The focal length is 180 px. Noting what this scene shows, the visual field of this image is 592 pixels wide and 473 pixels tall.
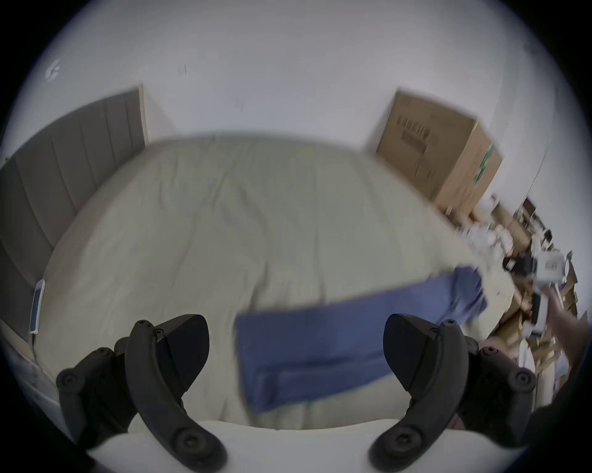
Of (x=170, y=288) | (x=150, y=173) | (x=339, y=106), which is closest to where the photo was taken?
(x=170, y=288)

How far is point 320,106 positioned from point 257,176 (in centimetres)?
68.5

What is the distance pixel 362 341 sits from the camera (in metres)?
0.244

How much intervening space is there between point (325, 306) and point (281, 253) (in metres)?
0.130

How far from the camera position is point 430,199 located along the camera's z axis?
692 mm

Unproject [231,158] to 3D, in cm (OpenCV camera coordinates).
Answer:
(-24.3, -29.7, 58.5)

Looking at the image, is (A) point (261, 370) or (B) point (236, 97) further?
(B) point (236, 97)

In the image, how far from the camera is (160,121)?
668 millimetres

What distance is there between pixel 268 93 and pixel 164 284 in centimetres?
97.7

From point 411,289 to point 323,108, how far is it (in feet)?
3.260

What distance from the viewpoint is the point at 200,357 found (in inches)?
2.71

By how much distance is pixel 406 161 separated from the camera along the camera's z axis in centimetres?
83.4

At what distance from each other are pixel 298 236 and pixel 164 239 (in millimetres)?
293

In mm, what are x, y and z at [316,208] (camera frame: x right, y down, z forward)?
(54, -75, 454)

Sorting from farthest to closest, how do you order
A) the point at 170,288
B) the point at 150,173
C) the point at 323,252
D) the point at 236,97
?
the point at 236,97
the point at 150,173
the point at 323,252
the point at 170,288

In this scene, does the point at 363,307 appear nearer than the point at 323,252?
Yes

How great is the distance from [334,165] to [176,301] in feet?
2.337

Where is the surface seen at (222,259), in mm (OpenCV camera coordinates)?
(-137, 40, 305)

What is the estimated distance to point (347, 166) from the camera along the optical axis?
721 mm

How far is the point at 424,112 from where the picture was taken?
622mm

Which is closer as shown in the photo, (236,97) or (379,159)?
(236,97)

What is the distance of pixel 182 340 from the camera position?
0.059 meters

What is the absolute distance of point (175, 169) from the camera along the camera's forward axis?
1.597ft
